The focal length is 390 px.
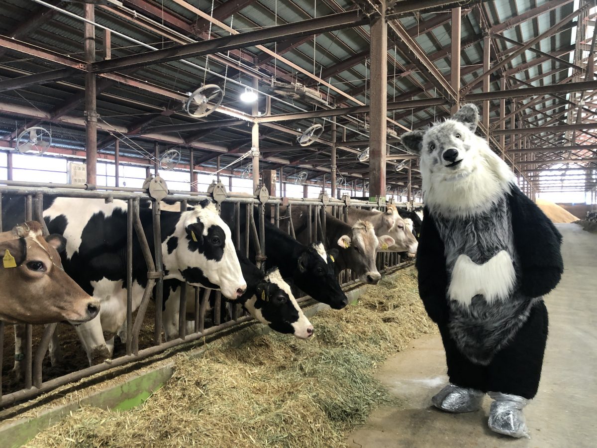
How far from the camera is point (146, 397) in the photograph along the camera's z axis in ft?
8.43

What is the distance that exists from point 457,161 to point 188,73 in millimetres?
9489

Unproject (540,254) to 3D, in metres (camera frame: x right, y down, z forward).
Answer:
(1.30, 0.16, 2.09)

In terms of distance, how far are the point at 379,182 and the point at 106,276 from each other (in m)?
3.97

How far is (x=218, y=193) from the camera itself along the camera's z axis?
3.48m

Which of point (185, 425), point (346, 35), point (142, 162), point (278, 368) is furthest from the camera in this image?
point (142, 162)

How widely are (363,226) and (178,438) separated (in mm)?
3637

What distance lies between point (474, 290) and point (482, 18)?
40.8ft

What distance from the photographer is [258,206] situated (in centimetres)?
439

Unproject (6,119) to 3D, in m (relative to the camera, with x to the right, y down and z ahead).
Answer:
(-8.42, -3.00, 11.19)

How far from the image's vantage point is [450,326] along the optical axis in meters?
2.38

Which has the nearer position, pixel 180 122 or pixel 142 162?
pixel 180 122

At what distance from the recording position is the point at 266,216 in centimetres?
544

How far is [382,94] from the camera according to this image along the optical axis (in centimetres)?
545

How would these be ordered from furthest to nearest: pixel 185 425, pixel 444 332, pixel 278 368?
pixel 278 368, pixel 444 332, pixel 185 425

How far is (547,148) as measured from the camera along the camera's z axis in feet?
53.8

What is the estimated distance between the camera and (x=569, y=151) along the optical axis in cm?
3366

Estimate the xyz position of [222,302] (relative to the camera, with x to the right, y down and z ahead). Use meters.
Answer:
(-0.89, 0.92, 4.54)

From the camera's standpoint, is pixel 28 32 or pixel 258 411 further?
pixel 28 32

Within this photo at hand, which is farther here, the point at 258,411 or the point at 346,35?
the point at 346,35

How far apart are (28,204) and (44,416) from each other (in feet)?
3.80

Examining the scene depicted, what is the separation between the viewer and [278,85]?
8.41 m

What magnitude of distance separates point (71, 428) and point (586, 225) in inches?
1012
